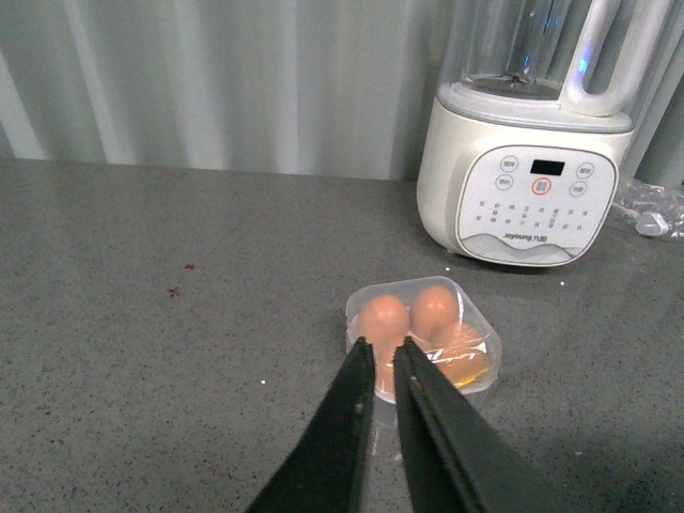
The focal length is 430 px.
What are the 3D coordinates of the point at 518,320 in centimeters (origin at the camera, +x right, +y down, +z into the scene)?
(17.5, 5.6, 41.9)

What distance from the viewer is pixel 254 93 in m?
0.647

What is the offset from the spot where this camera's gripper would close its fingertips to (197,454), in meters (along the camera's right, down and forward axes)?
(-0.103, 0.104, 0.176)

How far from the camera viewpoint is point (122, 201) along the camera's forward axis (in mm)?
607

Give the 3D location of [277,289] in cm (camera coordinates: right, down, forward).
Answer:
(-6.6, 2.7, 43.7)

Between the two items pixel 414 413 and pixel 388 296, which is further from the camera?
pixel 388 296

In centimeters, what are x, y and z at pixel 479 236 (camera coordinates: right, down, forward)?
(14.6, -2.8, 45.2)

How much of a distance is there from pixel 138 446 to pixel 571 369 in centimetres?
34.4

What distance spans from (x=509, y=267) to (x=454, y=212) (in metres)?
0.112

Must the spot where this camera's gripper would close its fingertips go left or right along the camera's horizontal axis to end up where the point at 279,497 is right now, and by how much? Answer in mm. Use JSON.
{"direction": "left", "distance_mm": 17}

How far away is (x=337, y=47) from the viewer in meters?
0.611

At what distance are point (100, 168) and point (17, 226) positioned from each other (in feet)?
0.719

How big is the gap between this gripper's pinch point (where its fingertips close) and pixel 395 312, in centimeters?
23.0

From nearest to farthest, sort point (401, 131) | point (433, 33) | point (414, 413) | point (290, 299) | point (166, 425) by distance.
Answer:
1. point (414, 413)
2. point (166, 425)
3. point (290, 299)
4. point (433, 33)
5. point (401, 131)

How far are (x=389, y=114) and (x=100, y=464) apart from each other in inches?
22.48

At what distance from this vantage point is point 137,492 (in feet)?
0.837

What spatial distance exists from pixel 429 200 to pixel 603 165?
0.174 metres

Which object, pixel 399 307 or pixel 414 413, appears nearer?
pixel 414 413

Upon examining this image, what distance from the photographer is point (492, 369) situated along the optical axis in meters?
0.290

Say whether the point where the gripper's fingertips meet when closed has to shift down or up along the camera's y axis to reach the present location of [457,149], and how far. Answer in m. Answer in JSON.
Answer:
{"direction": "up", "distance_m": 0.137}

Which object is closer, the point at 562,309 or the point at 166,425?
the point at 166,425

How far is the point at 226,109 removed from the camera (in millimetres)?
660

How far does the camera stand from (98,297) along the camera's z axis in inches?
16.28

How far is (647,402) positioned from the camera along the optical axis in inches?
13.22

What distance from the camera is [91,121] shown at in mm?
676

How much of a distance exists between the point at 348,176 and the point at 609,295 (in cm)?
41.7

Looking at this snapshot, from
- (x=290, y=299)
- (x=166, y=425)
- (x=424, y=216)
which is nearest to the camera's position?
(x=166, y=425)
